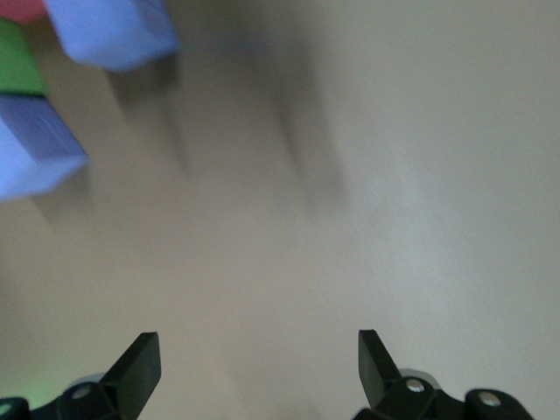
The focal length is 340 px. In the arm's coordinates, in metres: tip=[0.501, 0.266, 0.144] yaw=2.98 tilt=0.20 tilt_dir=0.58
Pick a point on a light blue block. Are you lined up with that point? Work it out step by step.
Light blue block: at (115, 35)
Going straight down, the gripper lands at: (292, 237)
Error right in the picture ≈ -0.114 m
Error up in the picture ≈ 0.159 m
Picture right, in the arm's axes = (cos(yaw), sin(yaw)) = (cos(2.98), sin(2.98)) = (-0.987, 0.161)
Picture up, in the arm's axes = (-sin(yaw), cos(yaw)) = (-0.161, -0.987)
Move = error right × picture right + error up × picture up = -0.114 × (-0.987, 0.161) + 0.159 × (-0.161, -0.987) = (0.087, -0.175) m
Target = tip + move = (0.501, 0.266) + (0.087, -0.175) = (0.588, 0.091) m
Distance to move = √(0.087² + (-0.175)²) = 0.195 m
Lined up (within 0.02 m)? 0.195 ≥ 0.02, so no
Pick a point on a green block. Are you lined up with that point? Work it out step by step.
Green block: at (20, 78)
Going straight down, the gripper lands at: (292, 237)
Error right in the picture ≈ -0.225 m
Error up in the picture ≈ 0.139 m
Picture right, in the arm's axes = (cos(yaw), sin(yaw)) = (cos(2.98), sin(2.98)) = (-0.987, 0.161)
Picture up, in the arm's axes = (-sin(yaw), cos(yaw)) = (-0.161, -0.987)
Move = error right × picture right + error up × picture up = -0.225 × (-0.987, 0.161) + 0.139 × (-0.161, -0.987) = (0.200, -0.173) m
Target = tip + move = (0.501, 0.266) + (0.200, -0.173) = (0.701, 0.093) m
Distance to move = √(0.200² + (-0.173)²) = 0.264 m
Lined up (within 0.02 m)? 0.264 ≥ 0.02, so no
